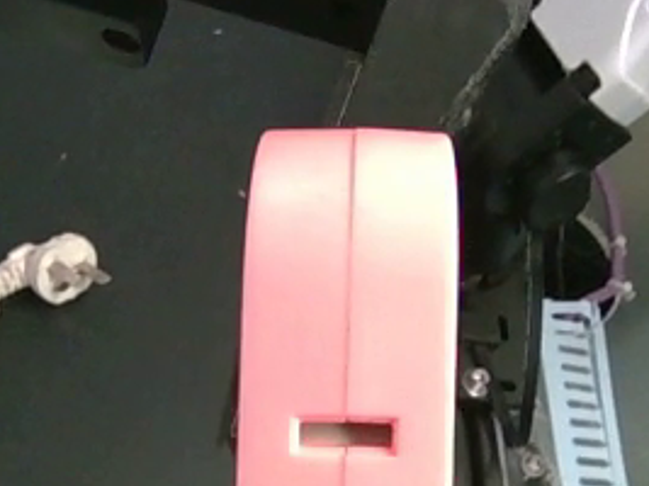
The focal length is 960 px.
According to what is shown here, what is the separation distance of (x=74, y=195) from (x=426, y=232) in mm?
440

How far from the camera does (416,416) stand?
73 millimetres

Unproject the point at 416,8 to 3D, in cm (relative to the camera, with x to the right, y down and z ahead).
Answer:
(1.3, -3.3, 14.0)

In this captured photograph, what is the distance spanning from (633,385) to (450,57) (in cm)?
42.9

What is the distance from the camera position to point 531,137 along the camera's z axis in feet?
1.35

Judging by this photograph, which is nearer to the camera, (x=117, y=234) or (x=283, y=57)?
(x=117, y=234)

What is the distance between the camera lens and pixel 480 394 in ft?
1.57

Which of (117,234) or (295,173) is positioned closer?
(295,173)

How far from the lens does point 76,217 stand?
488 millimetres

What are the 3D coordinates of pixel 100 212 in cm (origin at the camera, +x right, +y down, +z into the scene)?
(-11.5, -1.5, 49.5)

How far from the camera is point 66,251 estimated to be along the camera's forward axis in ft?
1.48

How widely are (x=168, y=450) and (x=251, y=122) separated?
21.4 centimetres

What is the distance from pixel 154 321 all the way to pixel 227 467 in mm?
83

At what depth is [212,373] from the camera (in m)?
0.46

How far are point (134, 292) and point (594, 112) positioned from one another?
0.23 meters

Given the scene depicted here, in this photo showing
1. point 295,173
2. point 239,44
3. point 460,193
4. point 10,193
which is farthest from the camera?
point 239,44

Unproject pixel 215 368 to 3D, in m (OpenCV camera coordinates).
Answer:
(-0.053, 0.061, 0.460)

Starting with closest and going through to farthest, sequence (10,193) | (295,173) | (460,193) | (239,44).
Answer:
(295,173) < (460,193) < (10,193) < (239,44)

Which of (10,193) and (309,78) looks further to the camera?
(309,78)

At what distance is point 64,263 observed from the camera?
0.45 m

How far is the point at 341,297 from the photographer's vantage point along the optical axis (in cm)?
7.5

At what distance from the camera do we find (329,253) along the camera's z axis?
77mm

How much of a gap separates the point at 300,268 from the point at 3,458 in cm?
36.5
